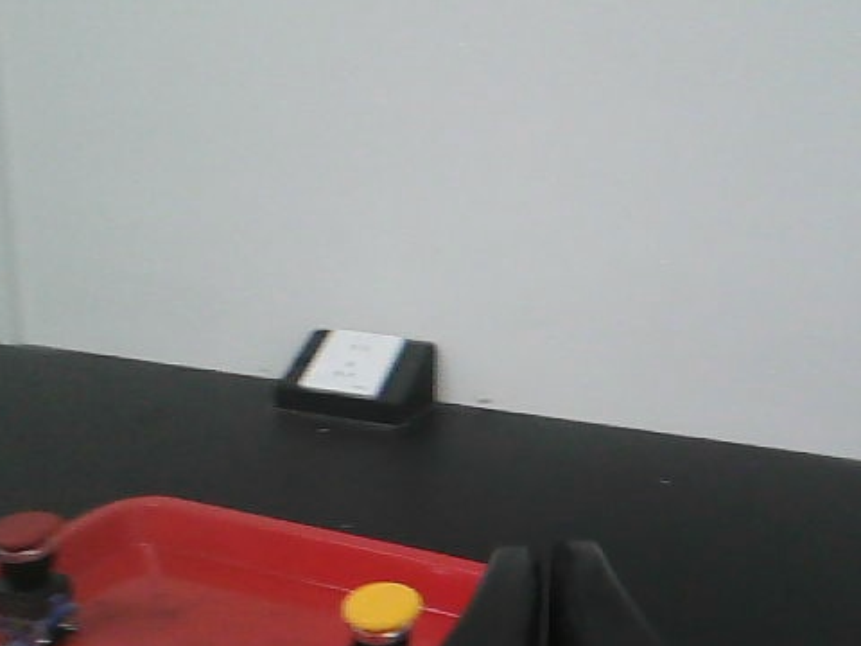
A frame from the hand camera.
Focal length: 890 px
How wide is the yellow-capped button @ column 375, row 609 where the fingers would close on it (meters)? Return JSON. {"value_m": 0.040}
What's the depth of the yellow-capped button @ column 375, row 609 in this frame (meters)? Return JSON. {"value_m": 0.442}
